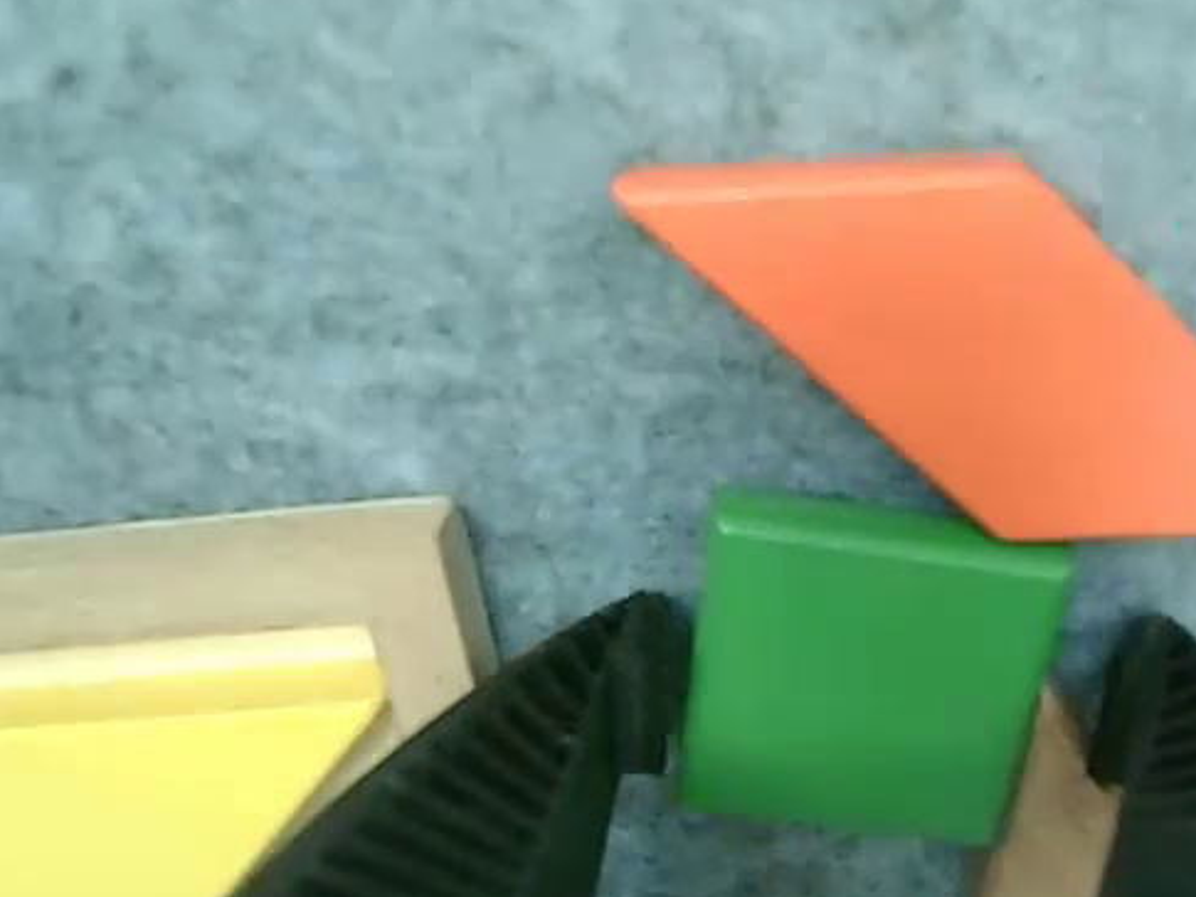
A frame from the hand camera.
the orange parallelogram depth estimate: 97 mm
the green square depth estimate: 110 mm
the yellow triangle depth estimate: 121 mm
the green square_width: 35 mm
